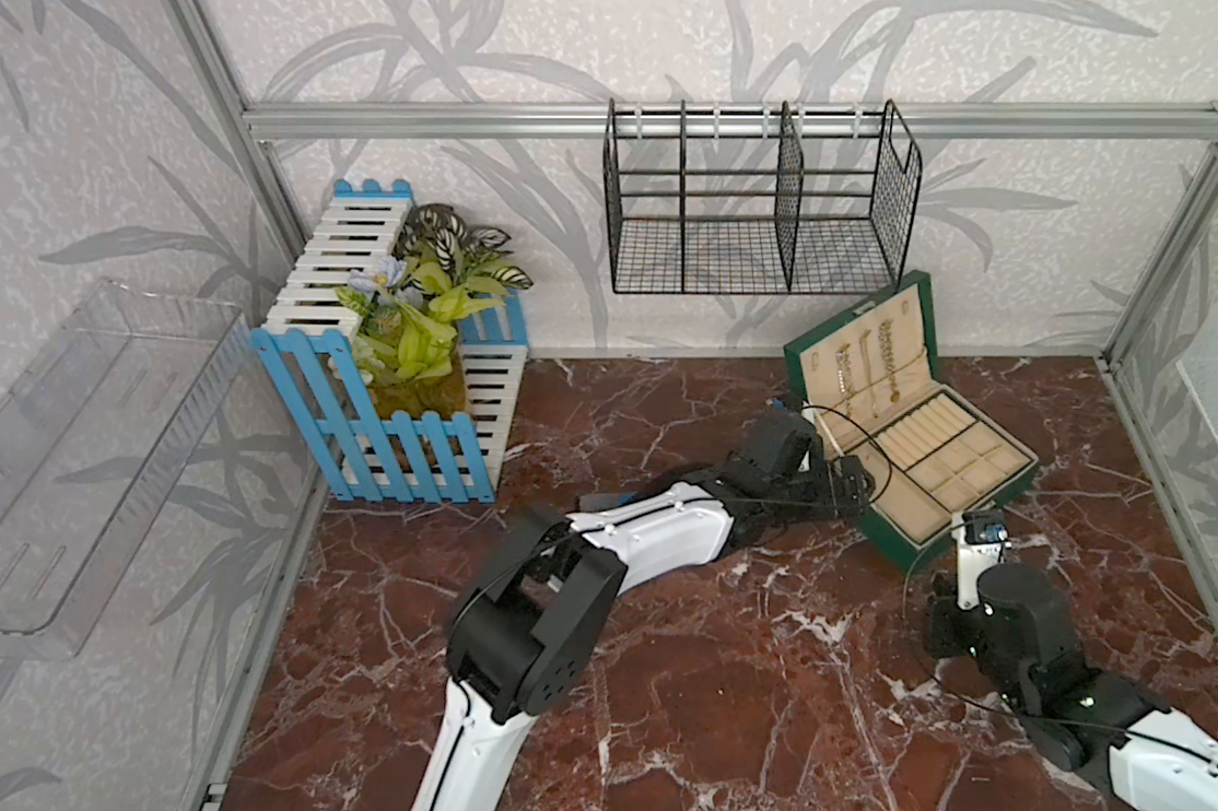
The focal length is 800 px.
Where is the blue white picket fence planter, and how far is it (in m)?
(307, 350), 0.867 m
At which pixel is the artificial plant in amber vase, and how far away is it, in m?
(411, 314), 0.899 m
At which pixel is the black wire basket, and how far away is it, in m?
(702, 200), 1.078 m
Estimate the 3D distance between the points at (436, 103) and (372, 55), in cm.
8.3
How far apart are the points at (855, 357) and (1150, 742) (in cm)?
57.2
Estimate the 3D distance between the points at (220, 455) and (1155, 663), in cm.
111.8
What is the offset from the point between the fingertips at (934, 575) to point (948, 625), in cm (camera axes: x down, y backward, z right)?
2.9, 9.9, -1.5
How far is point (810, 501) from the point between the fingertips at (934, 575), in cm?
15.2
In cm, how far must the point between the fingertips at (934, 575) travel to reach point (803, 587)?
18.0
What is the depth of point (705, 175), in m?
1.053
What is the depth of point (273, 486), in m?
1.074
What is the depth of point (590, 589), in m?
0.553
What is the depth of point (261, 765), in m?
0.857
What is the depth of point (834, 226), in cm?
112.3
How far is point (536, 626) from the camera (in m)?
0.567
